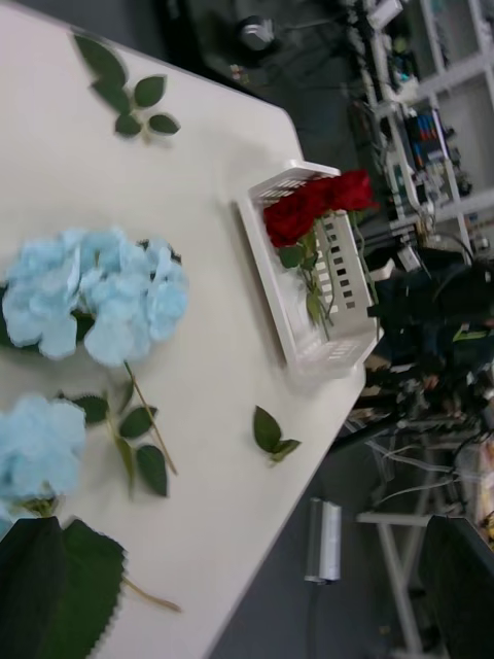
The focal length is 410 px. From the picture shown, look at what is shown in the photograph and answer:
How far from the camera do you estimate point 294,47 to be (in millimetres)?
3269

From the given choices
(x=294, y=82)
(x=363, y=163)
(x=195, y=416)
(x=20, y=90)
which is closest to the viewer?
(x=20, y=90)

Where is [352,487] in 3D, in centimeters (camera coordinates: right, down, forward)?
(71.9, 105.6, 268.8)

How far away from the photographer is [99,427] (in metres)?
0.40

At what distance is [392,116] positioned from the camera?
275.0 cm

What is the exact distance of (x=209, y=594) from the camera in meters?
0.48

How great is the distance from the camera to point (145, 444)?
424mm

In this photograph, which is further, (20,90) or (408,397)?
(408,397)

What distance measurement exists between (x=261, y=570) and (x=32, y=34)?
6.304 ft

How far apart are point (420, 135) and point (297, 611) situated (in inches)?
116.76

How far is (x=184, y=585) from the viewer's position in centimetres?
44.9

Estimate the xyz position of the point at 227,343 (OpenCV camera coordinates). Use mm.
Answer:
(-25, 20, 602)

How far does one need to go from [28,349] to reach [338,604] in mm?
2527

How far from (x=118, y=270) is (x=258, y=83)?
7.772 feet

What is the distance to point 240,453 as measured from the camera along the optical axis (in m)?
0.58

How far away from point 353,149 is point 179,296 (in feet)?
14.37

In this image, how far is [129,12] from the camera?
176.0cm

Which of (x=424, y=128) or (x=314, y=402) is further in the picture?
(x=424, y=128)

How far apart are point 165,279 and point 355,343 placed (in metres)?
0.56

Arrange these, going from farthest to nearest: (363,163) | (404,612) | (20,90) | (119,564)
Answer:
1. (363,163)
2. (404,612)
3. (20,90)
4. (119,564)

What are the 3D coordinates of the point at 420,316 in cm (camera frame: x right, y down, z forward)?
(29.3, -2.2, 67.2)

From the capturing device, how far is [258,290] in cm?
70.6

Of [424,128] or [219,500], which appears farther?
[424,128]
